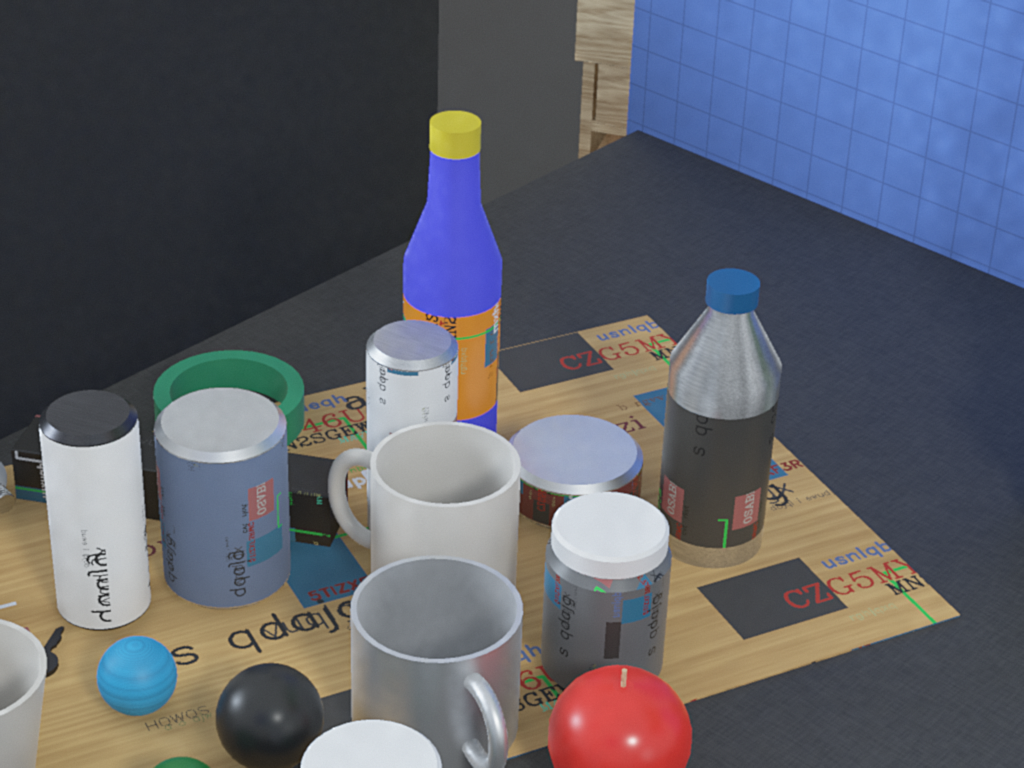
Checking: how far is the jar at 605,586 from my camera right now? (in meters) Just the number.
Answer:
1.17
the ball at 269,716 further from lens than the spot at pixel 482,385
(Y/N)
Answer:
N
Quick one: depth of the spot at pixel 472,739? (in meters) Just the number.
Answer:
1.15
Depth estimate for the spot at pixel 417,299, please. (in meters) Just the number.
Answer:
1.34
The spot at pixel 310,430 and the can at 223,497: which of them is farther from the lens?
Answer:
spot at pixel 310,430
